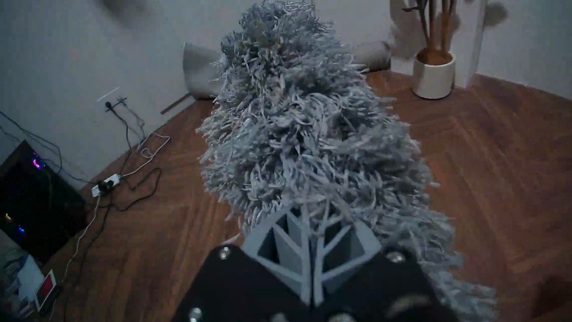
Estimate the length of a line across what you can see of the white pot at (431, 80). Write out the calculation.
Real size ≈ 21.9 cm
Opposite edges: (412, 76), (454, 76)
Size in the image = 454 - 412 = 42 px
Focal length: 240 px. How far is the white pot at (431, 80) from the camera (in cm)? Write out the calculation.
Distance = focal length * real size / size in the image = 240 * 21.9 / 42 = 125.1 cm
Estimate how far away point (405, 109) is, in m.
1.330
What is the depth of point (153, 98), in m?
1.642
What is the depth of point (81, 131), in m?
1.308
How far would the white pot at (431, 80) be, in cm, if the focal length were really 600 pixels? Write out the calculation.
Distance = focal length * real size / size in the image = 600 * 21.9 / 42 = 312.9 cm
